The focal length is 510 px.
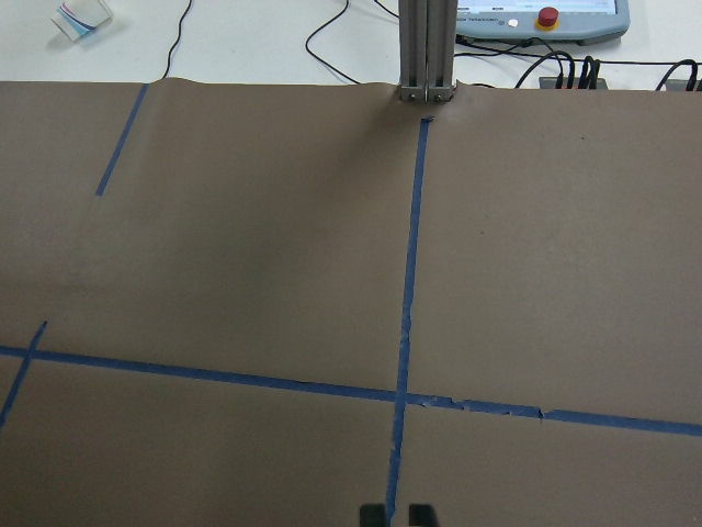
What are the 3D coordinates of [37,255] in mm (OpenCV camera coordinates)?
(-372, -8, 599)

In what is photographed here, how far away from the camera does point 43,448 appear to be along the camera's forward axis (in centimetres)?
49.1

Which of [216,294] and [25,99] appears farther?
[25,99]

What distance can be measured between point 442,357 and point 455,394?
0.037 meters

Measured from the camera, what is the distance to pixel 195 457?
472mm

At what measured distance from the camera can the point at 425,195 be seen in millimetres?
579

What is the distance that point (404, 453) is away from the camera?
1.488ft

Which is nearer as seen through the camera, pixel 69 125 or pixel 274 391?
pixel 274 391

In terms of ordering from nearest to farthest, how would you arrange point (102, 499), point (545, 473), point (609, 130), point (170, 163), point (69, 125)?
point (545, 473) → point (102, 499) → point (609, 130) → point (170, 163) → point (69, 125)

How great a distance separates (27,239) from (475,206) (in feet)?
1.745

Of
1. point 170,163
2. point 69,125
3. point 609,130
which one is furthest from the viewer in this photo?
point 69,125

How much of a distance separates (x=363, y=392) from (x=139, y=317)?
0.839ft

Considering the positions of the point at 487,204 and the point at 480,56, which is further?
the point at 480,56

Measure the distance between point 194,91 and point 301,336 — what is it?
39.6 cm

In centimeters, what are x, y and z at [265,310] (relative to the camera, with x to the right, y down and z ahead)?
(-9.1, 5.1, 53.4)

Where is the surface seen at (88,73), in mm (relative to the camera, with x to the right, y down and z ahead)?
(-472, -338, 905)

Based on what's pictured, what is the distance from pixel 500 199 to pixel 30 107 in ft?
2.171

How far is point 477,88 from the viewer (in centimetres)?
64.5

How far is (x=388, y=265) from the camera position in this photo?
0.543m

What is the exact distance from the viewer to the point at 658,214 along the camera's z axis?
1.761ft

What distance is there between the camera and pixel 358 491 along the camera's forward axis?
44.4 cm

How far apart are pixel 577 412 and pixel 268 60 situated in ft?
2.372

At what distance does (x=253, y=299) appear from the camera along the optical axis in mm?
542
